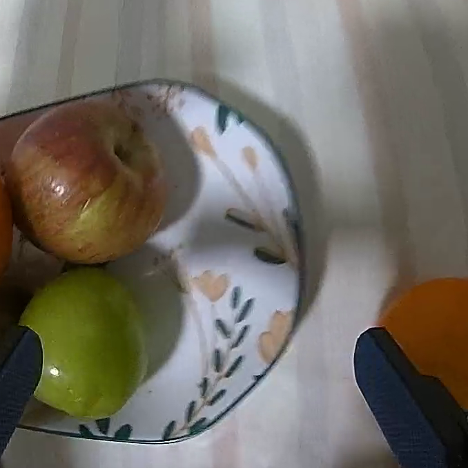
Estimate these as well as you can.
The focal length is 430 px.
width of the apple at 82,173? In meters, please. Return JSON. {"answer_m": 0.059}
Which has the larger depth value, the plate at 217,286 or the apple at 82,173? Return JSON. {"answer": "plate"}
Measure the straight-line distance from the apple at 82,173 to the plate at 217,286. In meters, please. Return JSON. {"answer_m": 0.076}
